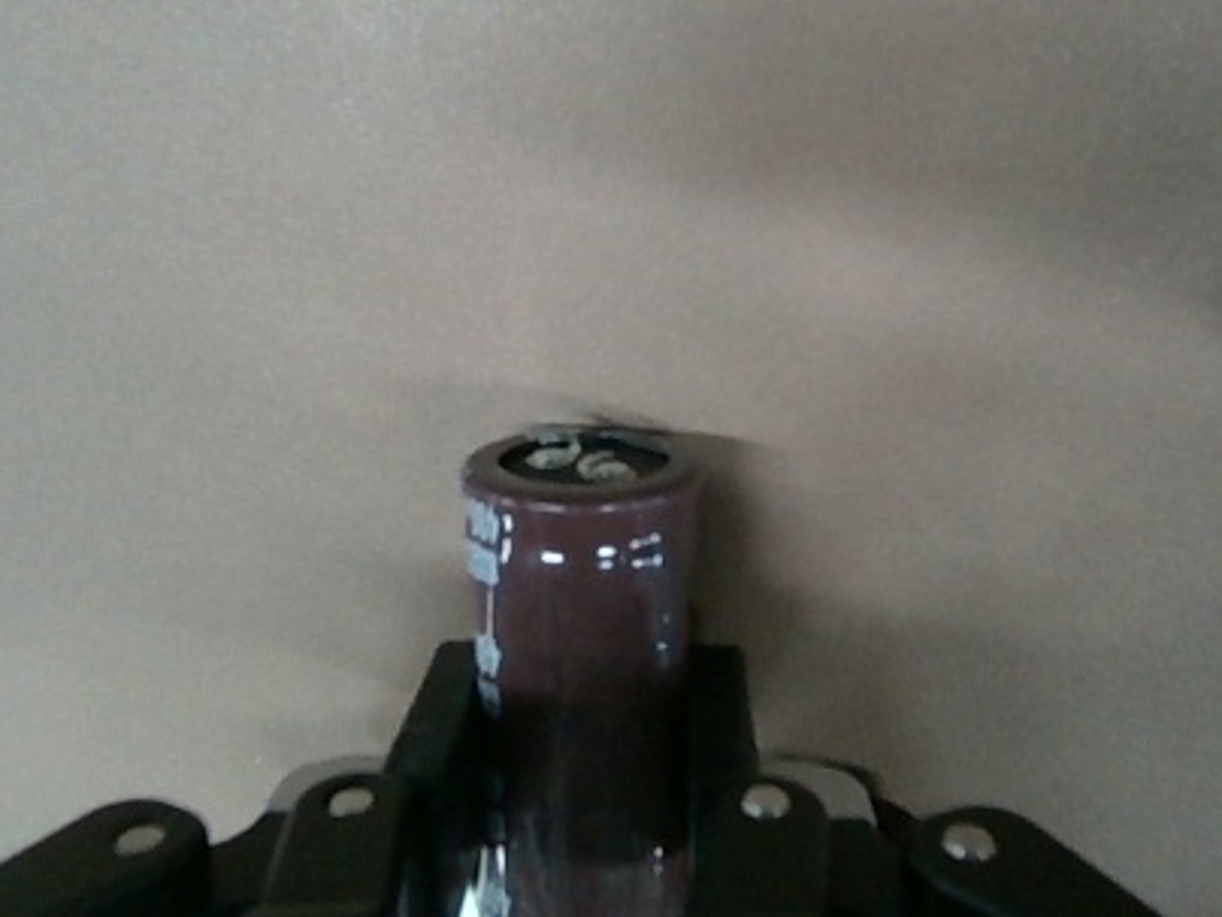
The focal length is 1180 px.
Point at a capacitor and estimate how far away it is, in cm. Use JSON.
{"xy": [585, 664], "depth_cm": 13.8}
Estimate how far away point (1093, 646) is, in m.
0.15
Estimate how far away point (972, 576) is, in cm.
15.3
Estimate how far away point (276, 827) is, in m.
0.12
